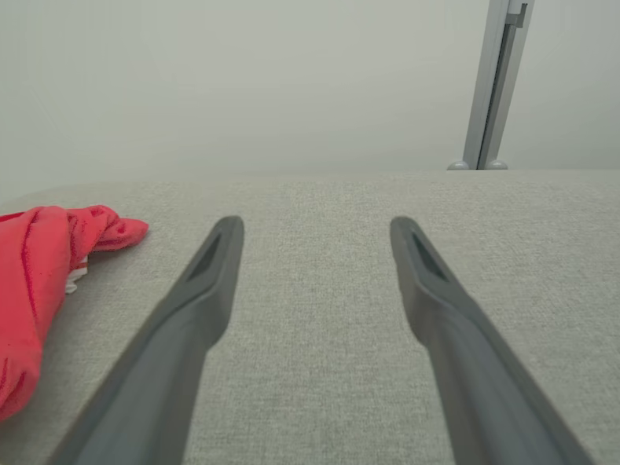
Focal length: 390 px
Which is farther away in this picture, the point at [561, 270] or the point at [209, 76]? From the camera's viewpoint, the farther of the point at [561, 270] and the point at [209, 76] is the point at [209, 76].
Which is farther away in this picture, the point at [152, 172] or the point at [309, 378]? From the camera's viewpoint, the farther of the point at [152, 172] and the point at [309, 378] is the point at [152, 172].
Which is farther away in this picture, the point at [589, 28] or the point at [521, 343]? From the camera's viewpoint, the farther of the point at [589, 28] and the point at [521, 343] is the point at [589, 28].
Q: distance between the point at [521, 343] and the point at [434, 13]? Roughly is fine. Measured in 3D, the distance from the point at [521, 343] to the point at [434, 13] is 523 mm.
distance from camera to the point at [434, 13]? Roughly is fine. In camera coordinates, the point at [434, 13] has a depth of 545 mm.
